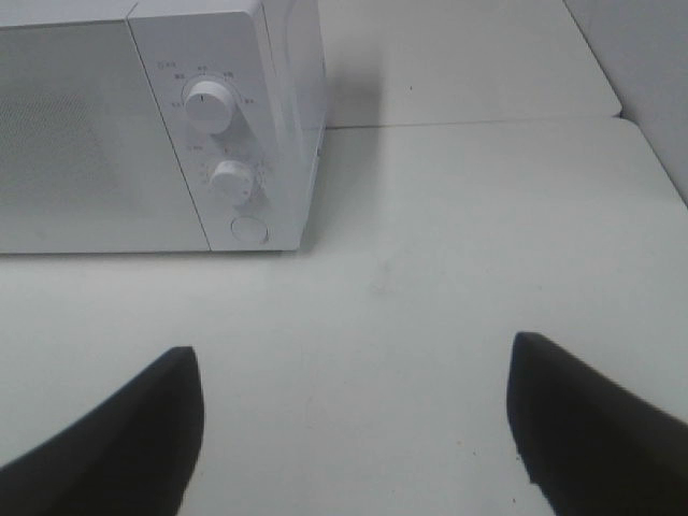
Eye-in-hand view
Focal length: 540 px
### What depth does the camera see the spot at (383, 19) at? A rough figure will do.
Roughly 0.98 m.

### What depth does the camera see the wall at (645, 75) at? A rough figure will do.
Roughly 0.64 m.

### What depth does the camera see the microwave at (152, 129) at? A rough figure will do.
Roughly 0.46 m.

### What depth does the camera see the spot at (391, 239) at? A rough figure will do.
Roughly 0.57 m.

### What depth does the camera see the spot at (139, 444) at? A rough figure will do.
Roughly 0.09 m.

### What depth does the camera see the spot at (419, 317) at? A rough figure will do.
Roughly 0.49 m.

